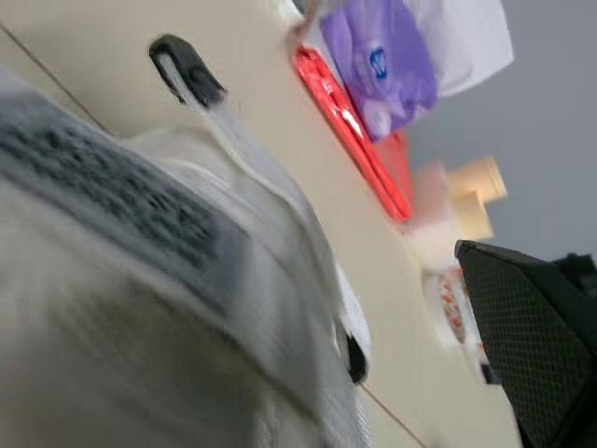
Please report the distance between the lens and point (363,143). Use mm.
351 mm
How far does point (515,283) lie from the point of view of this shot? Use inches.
2.9 in
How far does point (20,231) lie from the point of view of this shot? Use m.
0.072 m
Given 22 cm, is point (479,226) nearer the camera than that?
No
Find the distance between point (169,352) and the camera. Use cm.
8.8 cm
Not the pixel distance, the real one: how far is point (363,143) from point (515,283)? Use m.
0.291 m
